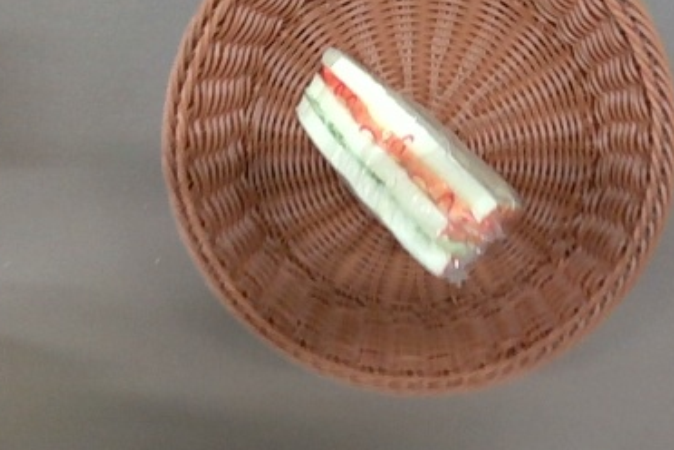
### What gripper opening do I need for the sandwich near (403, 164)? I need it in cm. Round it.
My estimate is 6 cm.

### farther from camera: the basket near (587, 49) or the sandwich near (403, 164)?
That would be the basket.

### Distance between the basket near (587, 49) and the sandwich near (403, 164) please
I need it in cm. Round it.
They're about 14 cm apart.

